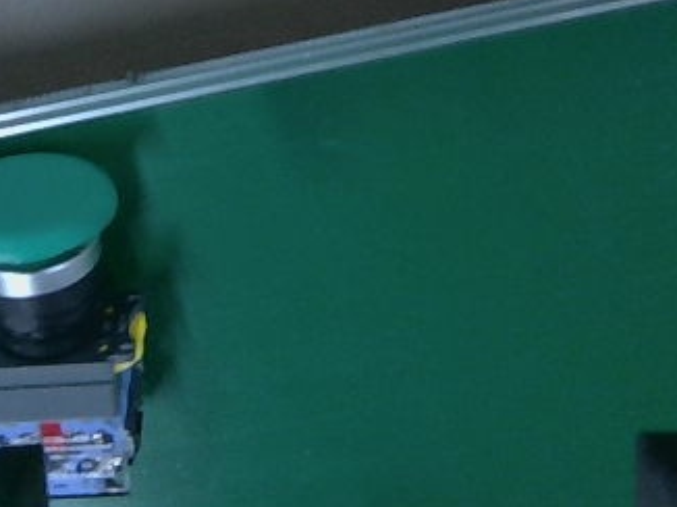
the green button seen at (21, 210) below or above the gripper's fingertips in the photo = Above
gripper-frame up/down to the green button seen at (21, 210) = Up by 30 mm
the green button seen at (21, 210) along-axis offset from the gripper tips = 54 mm
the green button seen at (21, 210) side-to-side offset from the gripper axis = Left by 65 mm
